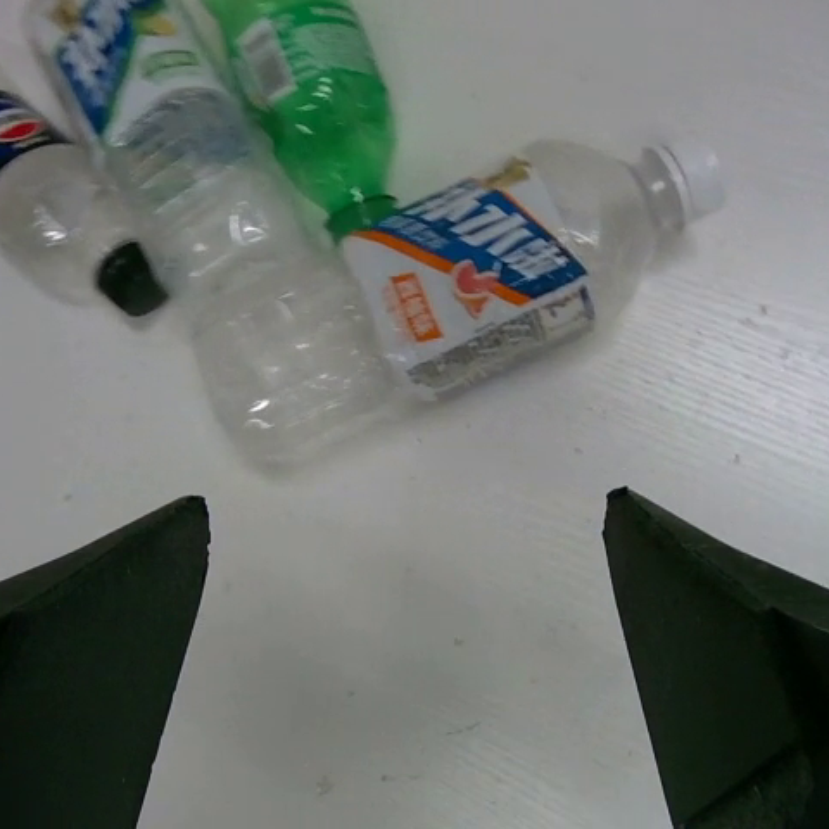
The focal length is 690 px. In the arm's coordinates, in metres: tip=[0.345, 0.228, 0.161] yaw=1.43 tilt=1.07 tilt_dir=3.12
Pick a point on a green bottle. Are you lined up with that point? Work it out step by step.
Green bottle: pixel (301, 56)
Where the gripper would land if lowered straight down: (489, 524)
Gap right in the picture ≈ -0.057 m
Gap up in the picture ≈ 0.173 m
Picture right, in the arm's axes = (cos(yaw), sin(yaw)) = (cos(1.43), sin(1.43)) = (0.140, 0.990)
Picture up, in the arm's axes = (-sin(yaw), cos(yaw)) = (-0.990, 0.140)
Move = gap right × picture right + gap up × picture up = -0.057 × (0.140, 0.990) + 0.173 × (-0.990, 0.140) = (-0.179, -0.032) m
Goal = tip + move = (0.345, 0.228) + (-0.179, -0.032) = (0.166, 0.196) m
Distance to move = √((-0.179)² + (-0.032)²) = 0.182 m
Lined up (within 0.02 m)? 0.182 ≥ 0.02, so no
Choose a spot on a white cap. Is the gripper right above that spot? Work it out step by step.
White cap: pixel (689, 159)
Where the gripper would land if lowered straight down: (489, 524)
Gap right in the picture ≈ 0.079 m
Gap up in the picture ≈ 0.119 m
Picture right, in the arm's axes = (cos(yaw), sin(yaw)) = (cos(1.43), sin(1.43)) = (0.140, 0.990)
Picture up, in the arm's axes = (-sin(yaw), cos(yaw)) = (-0.990, 0.140)
Move = gap right × picture right + gap up × picture up = 0.079 × (0.140, 0.990) + 0.119 × (-0.990, 0.140) = (-0.107, 0.095) m
Goal = tip + move = (0.345, 0.228) + (-0.107, 0.095) = (0.238, 0.323) m
Distance to move = √((-0.107)² + 0.095²) = 0.143 m
Lined up (within 0.02 m)? 0.143 ≥ 0.02, so no
